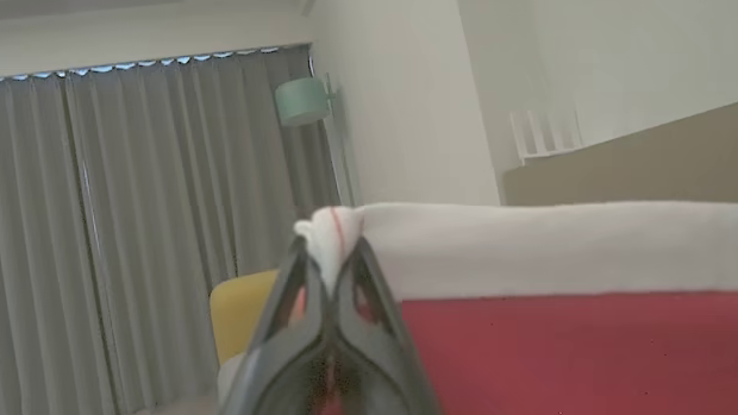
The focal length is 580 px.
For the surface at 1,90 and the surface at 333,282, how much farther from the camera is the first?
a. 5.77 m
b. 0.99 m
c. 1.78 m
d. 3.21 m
d.
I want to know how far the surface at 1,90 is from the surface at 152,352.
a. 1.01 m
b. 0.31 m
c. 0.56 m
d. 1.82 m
d.
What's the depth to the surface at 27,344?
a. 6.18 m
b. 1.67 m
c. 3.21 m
c.
